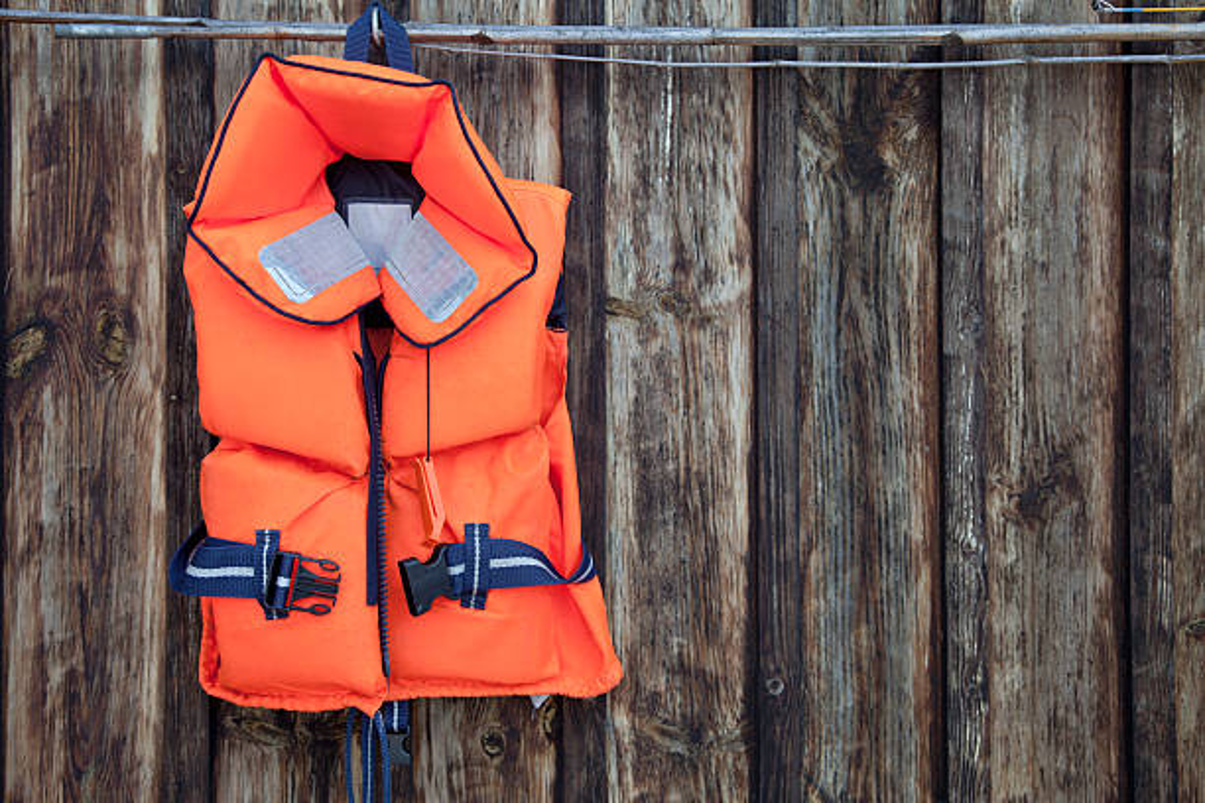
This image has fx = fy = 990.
What's the camera's distance to the life jacket strap at (x=483, y=569) (centimeters)? Round it. Leave out the unit. 83
What's the camera's distance to pixel (x=782, y=565) (centimeters)? Round it. Leave out the unit. 95
What's the camera's distance to the orange vest body (centimeters)? Round it. Leave out the unit. 82
What's the camera's distance to pixel (x=339, y=105) (centimeters)? Round it. Leave out the unit. 80
